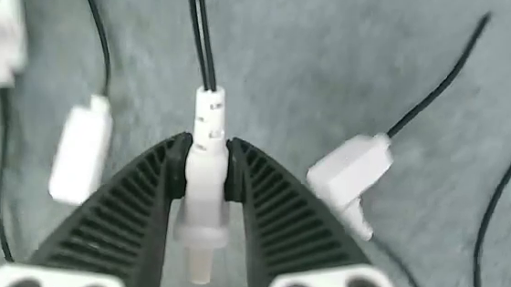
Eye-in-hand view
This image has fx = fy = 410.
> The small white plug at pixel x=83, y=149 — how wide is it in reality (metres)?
0.026 m
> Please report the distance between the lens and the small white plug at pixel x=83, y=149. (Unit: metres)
Its depth is about 0.225 m.
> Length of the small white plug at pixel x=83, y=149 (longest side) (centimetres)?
Best guess, 6.1 cm.
